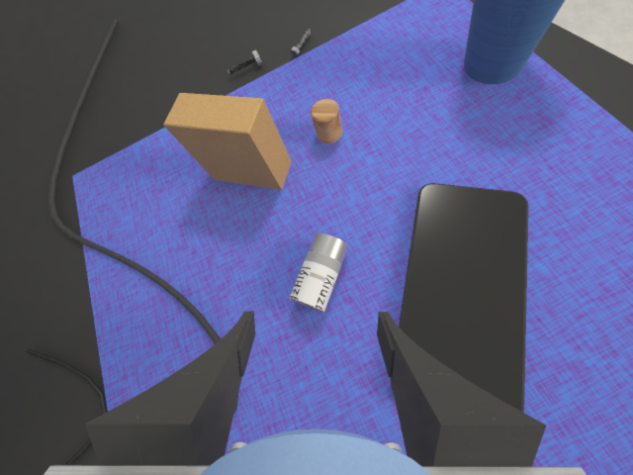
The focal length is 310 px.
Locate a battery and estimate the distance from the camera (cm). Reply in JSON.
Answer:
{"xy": [319, 272], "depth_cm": 21.1}

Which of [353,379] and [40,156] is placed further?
[40,156]

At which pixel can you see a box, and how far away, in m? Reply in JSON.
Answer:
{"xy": [230, 139], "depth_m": 0.214}

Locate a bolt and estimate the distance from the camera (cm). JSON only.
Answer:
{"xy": [247, 62], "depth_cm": 32.7}

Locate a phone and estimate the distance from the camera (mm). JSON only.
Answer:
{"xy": [470, 285], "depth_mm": 206}

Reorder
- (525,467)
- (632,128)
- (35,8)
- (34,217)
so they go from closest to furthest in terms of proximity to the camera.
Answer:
(525,467), (632,128), (34,217), (35,8)

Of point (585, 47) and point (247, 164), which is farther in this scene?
point (585, 47)

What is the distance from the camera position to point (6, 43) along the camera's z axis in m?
0.453

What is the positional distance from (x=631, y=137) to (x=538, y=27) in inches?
4.17

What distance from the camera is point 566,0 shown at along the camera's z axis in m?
1.371

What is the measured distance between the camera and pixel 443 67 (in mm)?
285

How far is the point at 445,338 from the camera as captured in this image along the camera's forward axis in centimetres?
19.7

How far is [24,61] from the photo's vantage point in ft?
1.396

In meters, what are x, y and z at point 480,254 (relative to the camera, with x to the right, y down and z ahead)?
(0.111, 0.012, 0.212)

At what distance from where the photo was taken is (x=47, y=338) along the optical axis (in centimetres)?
26.3

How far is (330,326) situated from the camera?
22.2cm

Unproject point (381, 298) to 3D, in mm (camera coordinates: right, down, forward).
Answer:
(46, 43, 222)

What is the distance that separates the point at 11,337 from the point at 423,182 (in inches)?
14.68

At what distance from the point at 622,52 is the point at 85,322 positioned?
1.870 meters

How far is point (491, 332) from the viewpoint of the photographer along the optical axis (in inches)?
7.64

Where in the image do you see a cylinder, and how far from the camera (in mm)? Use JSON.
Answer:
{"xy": [326, 121], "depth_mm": 251}

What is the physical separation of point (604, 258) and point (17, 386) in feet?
1.461
